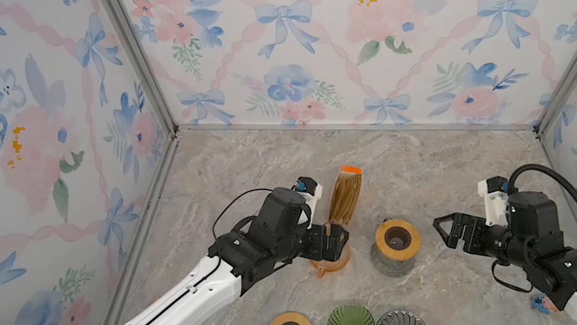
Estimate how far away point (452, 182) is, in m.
1.116
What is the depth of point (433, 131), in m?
1.251
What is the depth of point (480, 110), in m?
1.244
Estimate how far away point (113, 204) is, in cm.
96.2
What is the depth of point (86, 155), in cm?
85.3
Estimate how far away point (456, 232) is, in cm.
69.8
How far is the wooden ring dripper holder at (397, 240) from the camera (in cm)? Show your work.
Opposite edges: (381, 224), (413, 256)
Actual span ≈ 9.8 cm
Apparent span = sqrt((413 - 381)^2 + (256 - 224)^2) = 45 px
Focal length ≈ 390 px
Distance from the camera = focal length * actual span / apparent span = 390 * 9.8 / 45 = 84.9 cm
